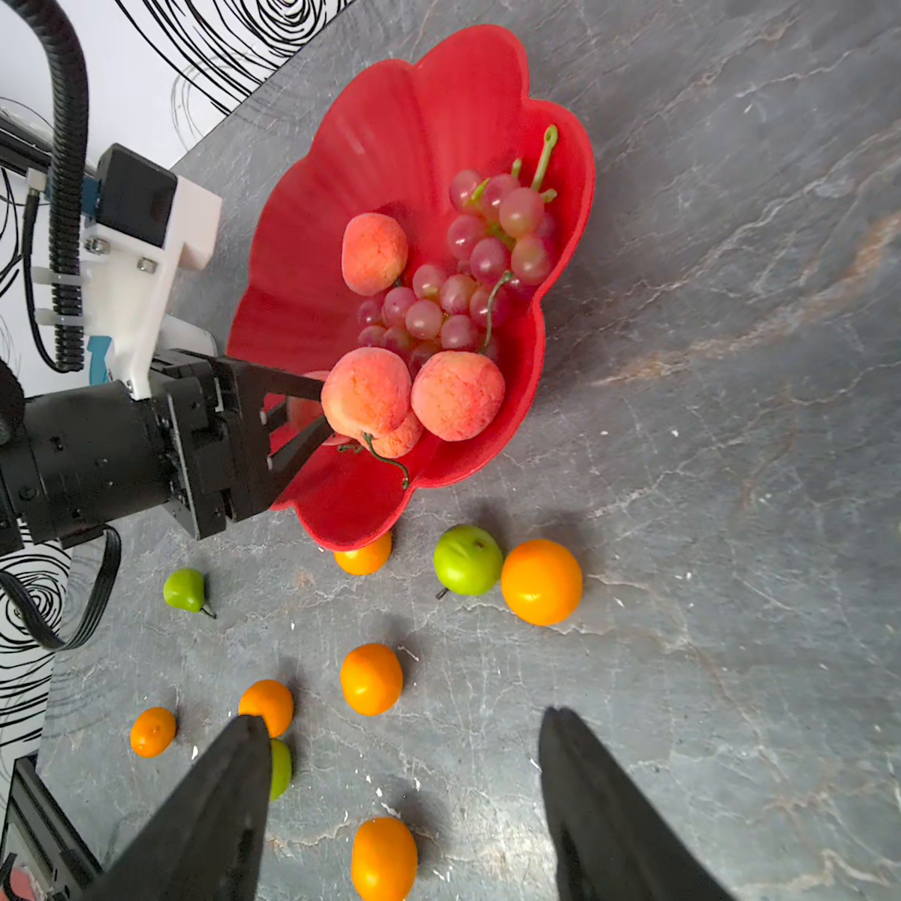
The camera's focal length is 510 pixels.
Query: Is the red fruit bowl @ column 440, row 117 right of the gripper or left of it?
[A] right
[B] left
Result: A
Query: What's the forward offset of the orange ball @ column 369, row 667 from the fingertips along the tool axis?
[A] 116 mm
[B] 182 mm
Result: A
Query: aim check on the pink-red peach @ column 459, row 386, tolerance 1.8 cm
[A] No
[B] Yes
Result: A
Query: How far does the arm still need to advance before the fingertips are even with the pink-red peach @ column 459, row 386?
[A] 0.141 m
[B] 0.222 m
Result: A
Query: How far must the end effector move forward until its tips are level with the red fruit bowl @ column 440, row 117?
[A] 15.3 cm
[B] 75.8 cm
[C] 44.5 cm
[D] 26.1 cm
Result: D
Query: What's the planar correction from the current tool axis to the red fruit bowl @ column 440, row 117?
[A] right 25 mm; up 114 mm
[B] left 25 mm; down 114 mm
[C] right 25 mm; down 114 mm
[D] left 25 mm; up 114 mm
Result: A
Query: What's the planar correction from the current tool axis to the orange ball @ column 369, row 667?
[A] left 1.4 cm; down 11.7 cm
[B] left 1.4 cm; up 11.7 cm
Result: A
